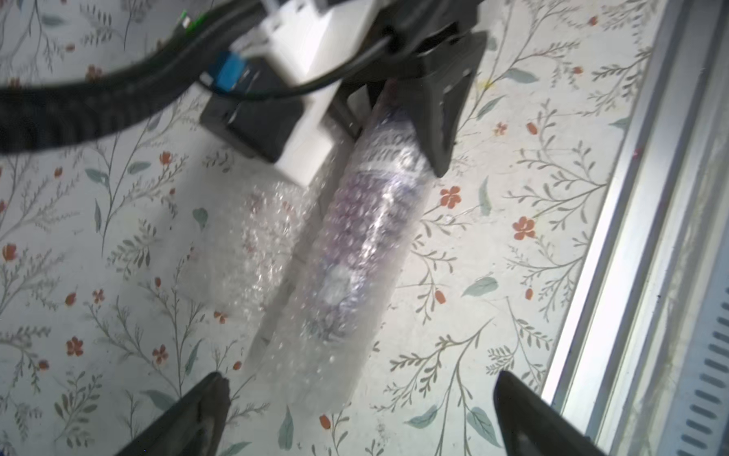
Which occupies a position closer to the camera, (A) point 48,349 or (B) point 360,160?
(B) point 360,160

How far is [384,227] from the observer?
0.558ft

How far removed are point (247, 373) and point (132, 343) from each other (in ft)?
0.344

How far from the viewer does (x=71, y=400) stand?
0.228 m

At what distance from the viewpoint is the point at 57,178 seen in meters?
0.247

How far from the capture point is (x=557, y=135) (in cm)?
23.2

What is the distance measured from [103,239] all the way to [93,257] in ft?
0.058

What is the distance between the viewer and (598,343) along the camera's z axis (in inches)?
8.51

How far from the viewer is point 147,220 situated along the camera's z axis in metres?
0.240

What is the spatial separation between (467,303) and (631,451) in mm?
154

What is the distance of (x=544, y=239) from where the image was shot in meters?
0.225

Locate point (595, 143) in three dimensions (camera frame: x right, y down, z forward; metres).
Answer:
(0.190, -0.065, 0.230)

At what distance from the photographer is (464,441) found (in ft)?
0.699

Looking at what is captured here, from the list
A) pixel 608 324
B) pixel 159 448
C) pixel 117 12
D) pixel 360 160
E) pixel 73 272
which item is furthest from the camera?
pixel 117 12

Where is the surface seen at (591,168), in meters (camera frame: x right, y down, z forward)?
(0.185, -0.046, 0.228)

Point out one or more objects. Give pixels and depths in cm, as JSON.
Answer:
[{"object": "purple wine bottle", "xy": [365, 223], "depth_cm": 16.9}]

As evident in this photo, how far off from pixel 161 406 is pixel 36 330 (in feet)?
0.437

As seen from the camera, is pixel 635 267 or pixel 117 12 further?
pixel 117 12
